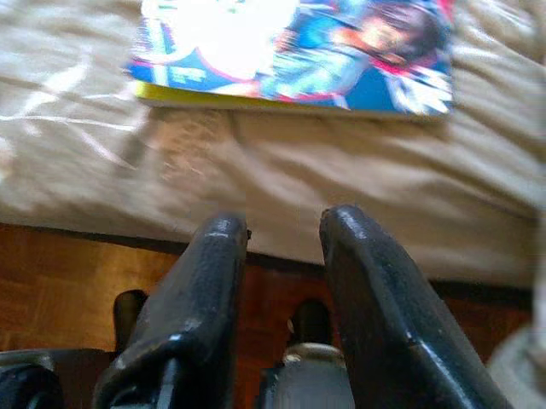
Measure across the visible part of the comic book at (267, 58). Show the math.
Actual size ≈ 22.1 cm
Edge pixels: (130, 58), (450, 58)
Apparent size = 450 − 130 = 320 px
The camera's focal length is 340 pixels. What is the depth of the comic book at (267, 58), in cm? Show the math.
Distance from the camera = focal length × actual size / apparent size = 340 × 22.1 / 320 = 23.5 cm
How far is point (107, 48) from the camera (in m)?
0.262
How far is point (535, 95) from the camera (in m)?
0.208
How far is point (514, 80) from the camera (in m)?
0.217
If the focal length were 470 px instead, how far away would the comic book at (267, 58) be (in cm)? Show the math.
Distance from the camera = focal length × actual size / apparent size = 470 × 22.1 / 320 = 32.5 cm
